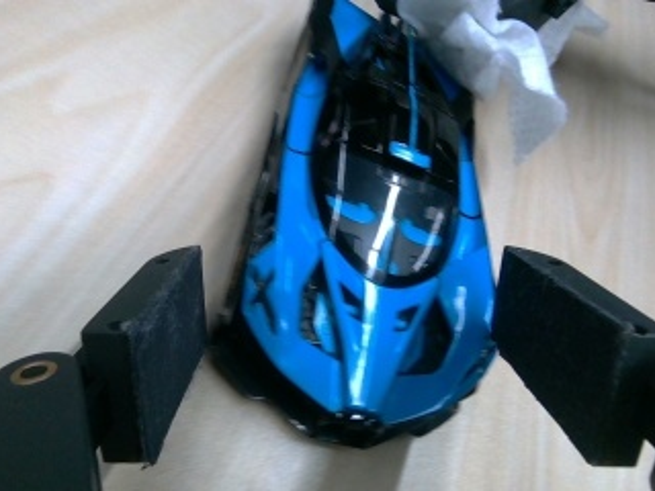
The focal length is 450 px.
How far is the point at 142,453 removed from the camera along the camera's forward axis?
0.064 m

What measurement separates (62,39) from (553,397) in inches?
6.55

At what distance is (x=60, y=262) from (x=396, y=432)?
88 millimetres

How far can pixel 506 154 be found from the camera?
0.628 ft

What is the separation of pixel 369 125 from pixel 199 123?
57 millimetres

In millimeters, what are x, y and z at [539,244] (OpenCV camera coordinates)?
(79, 0, 169)

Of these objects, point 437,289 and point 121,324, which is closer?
point 121,324

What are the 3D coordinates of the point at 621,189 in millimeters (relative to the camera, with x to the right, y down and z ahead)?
(136, -26, 210)

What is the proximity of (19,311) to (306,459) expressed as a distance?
7.2cm

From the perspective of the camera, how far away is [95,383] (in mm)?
61

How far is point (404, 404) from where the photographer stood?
3.90 inches

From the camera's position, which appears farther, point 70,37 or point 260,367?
point 70,37

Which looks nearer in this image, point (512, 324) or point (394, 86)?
point (512, 324)

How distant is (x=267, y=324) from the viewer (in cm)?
9.6

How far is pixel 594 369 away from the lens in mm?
70

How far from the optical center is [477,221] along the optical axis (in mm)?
110

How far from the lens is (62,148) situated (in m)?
0.120

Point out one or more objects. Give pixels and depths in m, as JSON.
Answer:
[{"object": "car", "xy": [369, 236], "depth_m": 0.108}]
